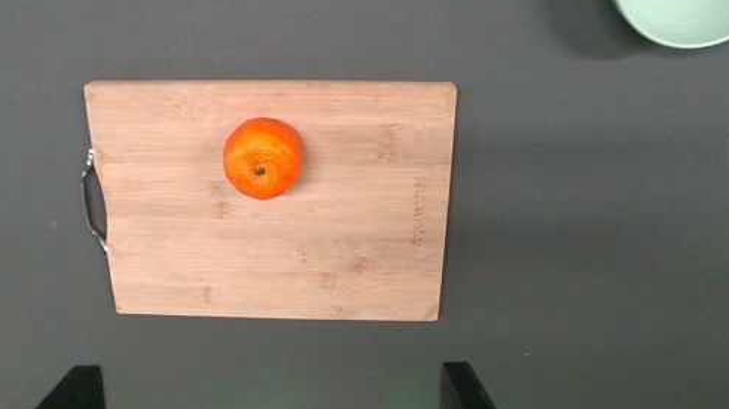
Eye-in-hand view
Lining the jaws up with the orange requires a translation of three centimetres left and six centimetres up.
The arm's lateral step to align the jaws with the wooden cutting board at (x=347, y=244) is four centimetres right.
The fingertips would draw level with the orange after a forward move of thirty-one centimetres.
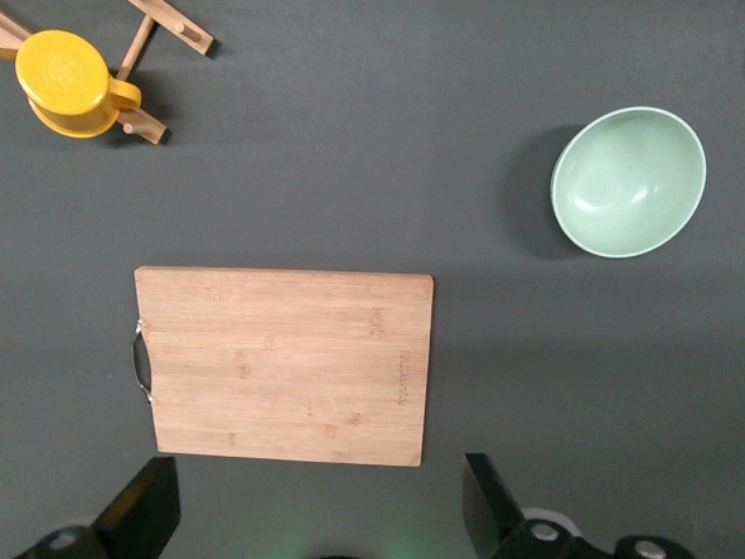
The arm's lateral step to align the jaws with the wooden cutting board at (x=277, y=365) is eight centimetres left.
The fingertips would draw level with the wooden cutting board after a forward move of forty centimetres.
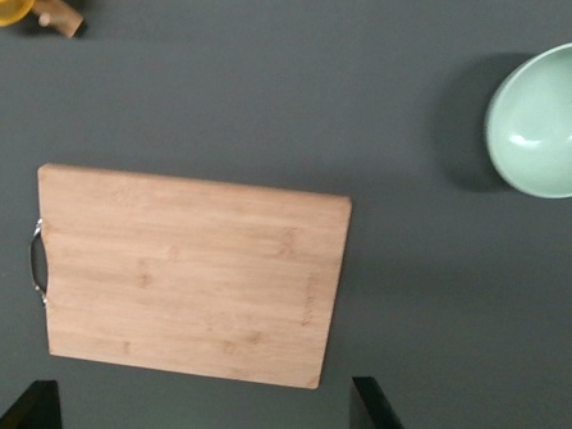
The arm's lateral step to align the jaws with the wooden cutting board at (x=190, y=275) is four centimetres left.
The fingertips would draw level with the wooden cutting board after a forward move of thirty-nine centimetres.
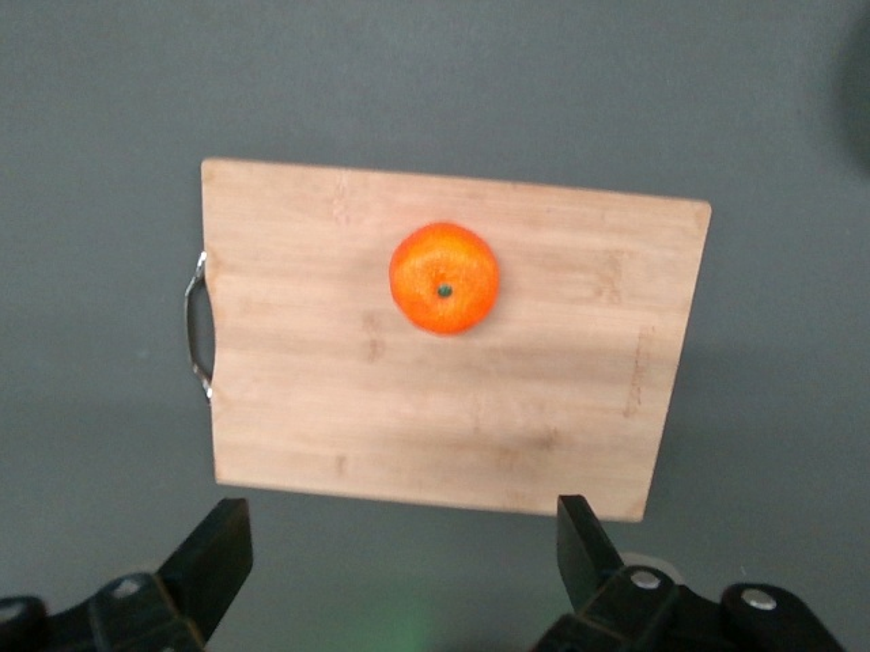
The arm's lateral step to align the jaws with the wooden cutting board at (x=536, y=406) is eight centimetres right.
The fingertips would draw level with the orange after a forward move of fourteen centimetres.
